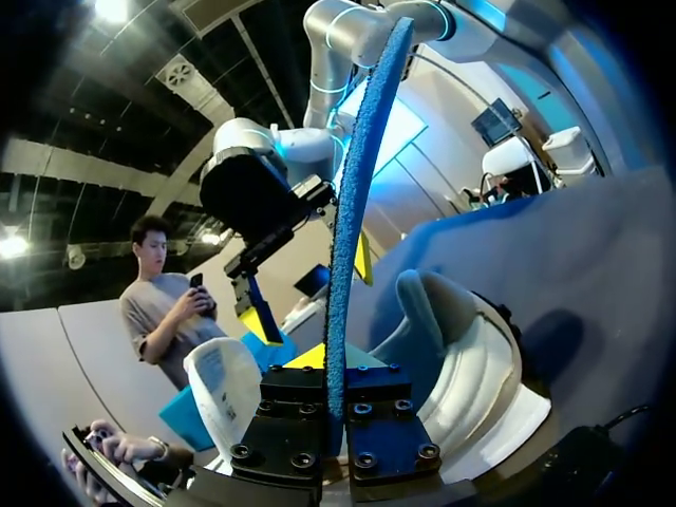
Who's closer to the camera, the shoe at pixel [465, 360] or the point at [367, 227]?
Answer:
the shoe at pixel [465, 360]
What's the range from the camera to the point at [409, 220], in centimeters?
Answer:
206cm
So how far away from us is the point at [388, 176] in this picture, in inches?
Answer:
79in
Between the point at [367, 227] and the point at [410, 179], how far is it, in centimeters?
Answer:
65cm
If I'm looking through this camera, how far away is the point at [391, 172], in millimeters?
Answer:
1997mm
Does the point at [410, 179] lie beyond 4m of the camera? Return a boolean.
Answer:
false
